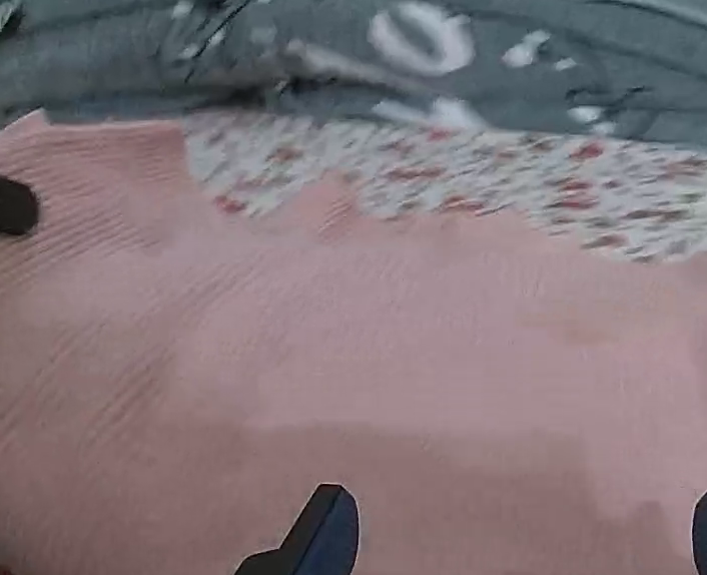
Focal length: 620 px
The spot at (x=419, y=566) sits 13.8cm from the camera.
The actual distance between the spot at (x=513, y=531) and the spot at (x=301, y=540) is close to 7.3cm.
From the viewpoint of this photo, the spot at (x=494, y=76) is 52.1cm away.
Looking through the camera, the spot at (x=688, y=223) is about 35.5cm away.
The spot at (x=419, y=566) lies at a distance from the spot at (x=688, y=223) of about 31.5cm.
The camera is separated from the spot at (x=513, y=531) by 14.4cm.
The distance from the camera to the spot at (x=311, y=321) exceeds that to the spot at (x=301, y=540) by 13.7cm.
The spot at (x=395, y=24) lies at roughly 53.2cm from the camera.
